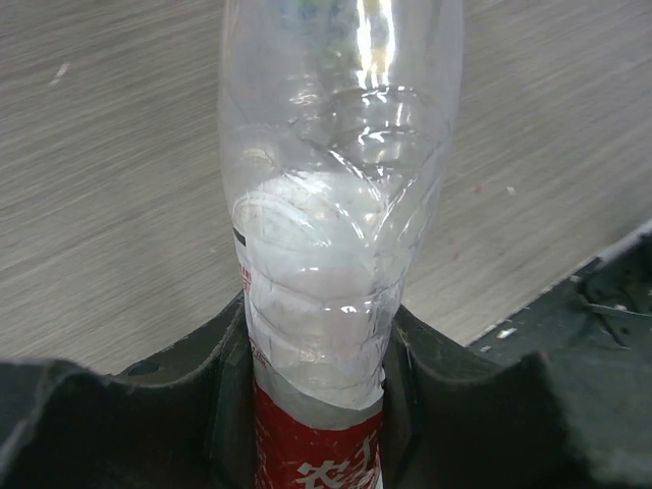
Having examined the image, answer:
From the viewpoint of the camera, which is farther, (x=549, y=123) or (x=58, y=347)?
(x=549, y=123)

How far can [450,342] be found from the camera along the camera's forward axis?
0.299ft

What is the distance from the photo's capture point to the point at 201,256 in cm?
32.2

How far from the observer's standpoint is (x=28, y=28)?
0.342 meters

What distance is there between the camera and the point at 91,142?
328 millimetres

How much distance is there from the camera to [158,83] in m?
0.351

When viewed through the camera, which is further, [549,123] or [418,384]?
[549,123]

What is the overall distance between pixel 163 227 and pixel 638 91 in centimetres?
52.5

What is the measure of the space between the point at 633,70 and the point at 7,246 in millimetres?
645

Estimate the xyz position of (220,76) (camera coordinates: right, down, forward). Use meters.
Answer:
(-0.094, -0.151, 0.353)

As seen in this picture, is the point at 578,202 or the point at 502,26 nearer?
the point at 578,202

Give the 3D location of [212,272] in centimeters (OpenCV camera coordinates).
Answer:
(-9.2, 2.1, 32.0)

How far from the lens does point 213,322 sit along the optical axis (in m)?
0.106

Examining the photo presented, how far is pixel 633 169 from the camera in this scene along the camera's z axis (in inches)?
16.52

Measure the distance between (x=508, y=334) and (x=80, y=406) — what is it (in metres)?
0.367

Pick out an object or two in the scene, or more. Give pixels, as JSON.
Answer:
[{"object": "clear bottle", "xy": [336, 204]}]

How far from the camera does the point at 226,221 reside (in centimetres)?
33.2

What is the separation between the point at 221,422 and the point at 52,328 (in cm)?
27.7
